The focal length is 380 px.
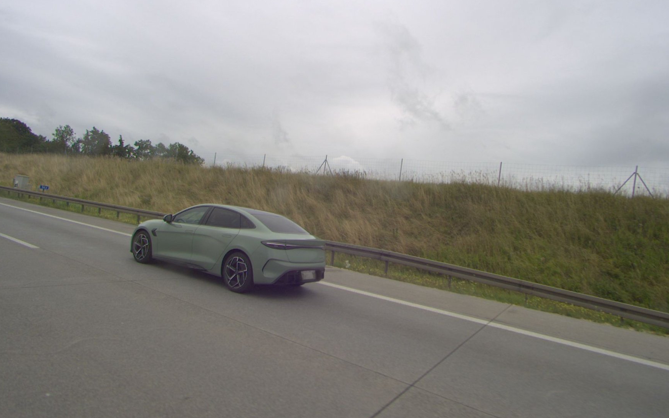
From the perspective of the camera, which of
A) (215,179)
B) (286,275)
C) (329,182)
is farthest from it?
(215,179)

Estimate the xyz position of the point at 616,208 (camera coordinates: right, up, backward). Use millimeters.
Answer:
(10780, 27, -14486)

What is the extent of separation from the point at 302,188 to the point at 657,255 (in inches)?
635

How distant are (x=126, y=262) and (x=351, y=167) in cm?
1591

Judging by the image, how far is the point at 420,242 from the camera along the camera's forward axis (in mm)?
15321

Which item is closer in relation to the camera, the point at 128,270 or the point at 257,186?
the point at 128,270

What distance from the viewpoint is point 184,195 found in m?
25.6

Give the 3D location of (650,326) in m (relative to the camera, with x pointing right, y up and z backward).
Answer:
(7.10, -2.54, -8.48)

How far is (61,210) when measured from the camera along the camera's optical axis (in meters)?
21.4

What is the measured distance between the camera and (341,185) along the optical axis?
69.6 ft

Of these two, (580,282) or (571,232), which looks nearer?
(580,282)

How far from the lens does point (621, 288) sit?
448 inches

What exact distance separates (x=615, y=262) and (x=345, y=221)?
35.2ft

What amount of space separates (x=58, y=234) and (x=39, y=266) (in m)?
5.26

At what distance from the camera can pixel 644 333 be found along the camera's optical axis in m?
7.80

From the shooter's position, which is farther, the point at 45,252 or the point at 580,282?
the point at 580,282

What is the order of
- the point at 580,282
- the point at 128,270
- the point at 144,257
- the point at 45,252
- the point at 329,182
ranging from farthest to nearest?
1. the point at 329,182
2. the point at 580,282
3. the point at 144,257
4. the point at 45,252
5. the point at 128,270

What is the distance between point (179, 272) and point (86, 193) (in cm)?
2847

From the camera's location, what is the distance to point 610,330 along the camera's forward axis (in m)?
7.70

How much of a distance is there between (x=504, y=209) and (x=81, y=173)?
3690 centimetres

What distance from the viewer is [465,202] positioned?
1709cm

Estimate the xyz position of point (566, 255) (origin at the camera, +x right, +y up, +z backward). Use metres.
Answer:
(7.91, -1.52, -12.87)

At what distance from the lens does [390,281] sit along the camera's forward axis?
10418 mm
